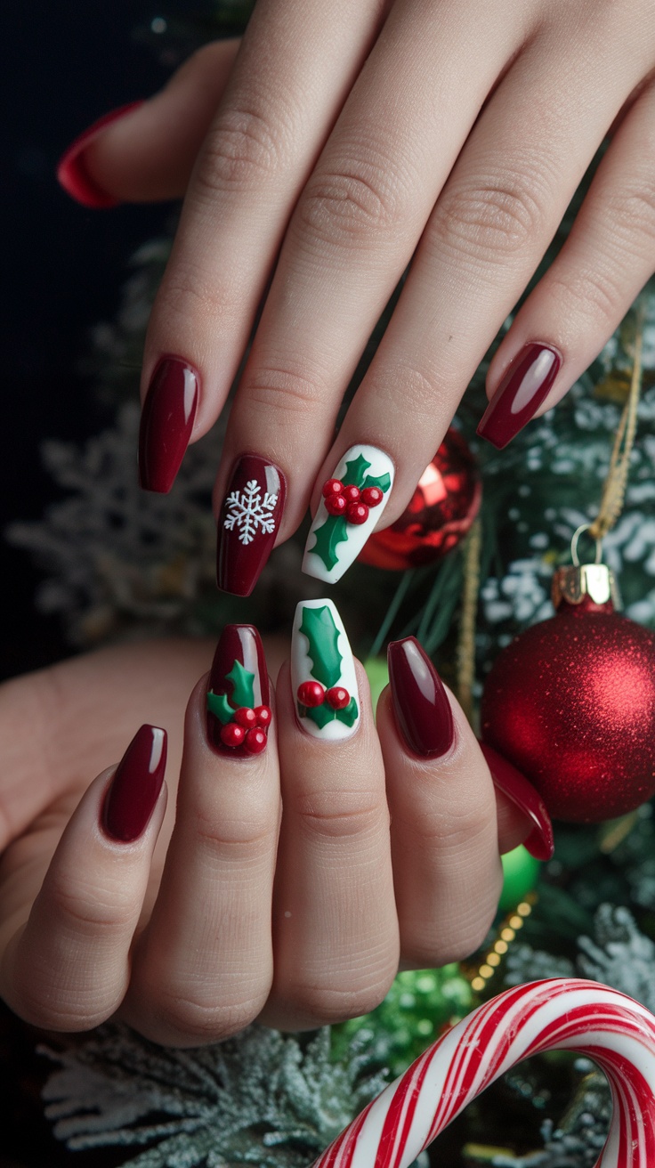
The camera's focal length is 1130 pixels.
> Which is further off, the red shiny ornament ball located at (431, 512) or the surface at (341, 831)?
The red shiny ornament ball located at (431, 512)
> How far off is the gold hanging string located at (620, 450) from the red shiny ornament ball located at (431, 512), in cm?
Around 5.5 cm
> What's the distance between the surface at (202, 307) and the surface at (240, 109), in cm?
Around 4.0 cm
> Tell me the distance between the surface at (600, 868) and the surface at (341, 831). Give it in cm.
Around 8.9 cm
> Please tell me the depth of the gold hanging string located at (620, 450) as seen from the camera. Give it in cm.
Around 24.9 cm
> From the camera's point of view, is the surface at (202, 307) more than 13 cm away? Return a boolean.
True
> please estimate depth for the surface at (240, 109)
Give it in cm.
Around 20.7 cm
